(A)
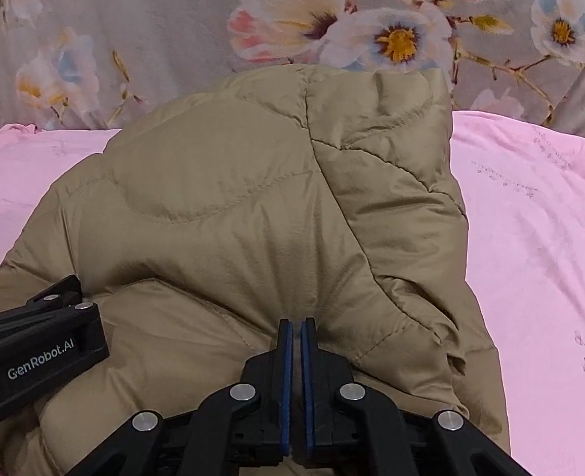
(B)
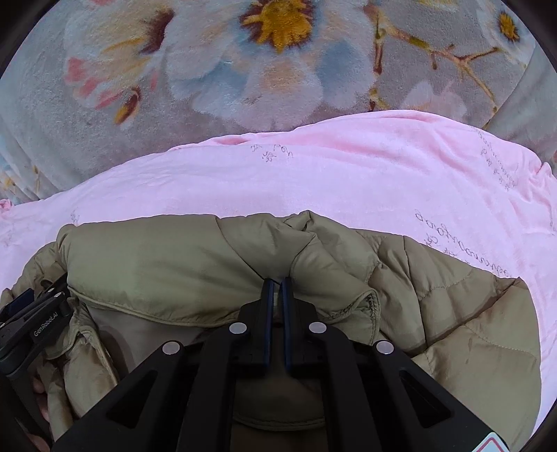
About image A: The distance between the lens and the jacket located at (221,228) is 4.9 inches.
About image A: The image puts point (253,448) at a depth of 2.4 inches.
